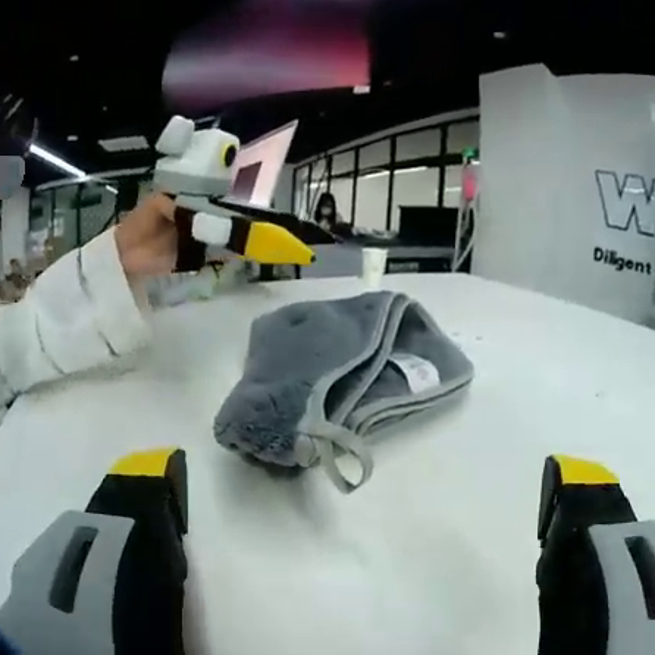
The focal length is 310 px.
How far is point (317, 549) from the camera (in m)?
0.127
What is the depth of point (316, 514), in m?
0.151
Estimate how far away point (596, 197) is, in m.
1.790
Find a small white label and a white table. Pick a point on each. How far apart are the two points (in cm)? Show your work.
Small white label: at (413, 372), depth ≈ 23.6 cm
White table: at (573, 391), depth ≈ 28.8 cm
Gap across the image ≈ 21.1 cm
Depth gap = 28.8 - 23.6 = 5.2 cm
Total distance = √(gap across the image² + depth gap²) = √(21.1² + 5.2²) = 21.7 cm
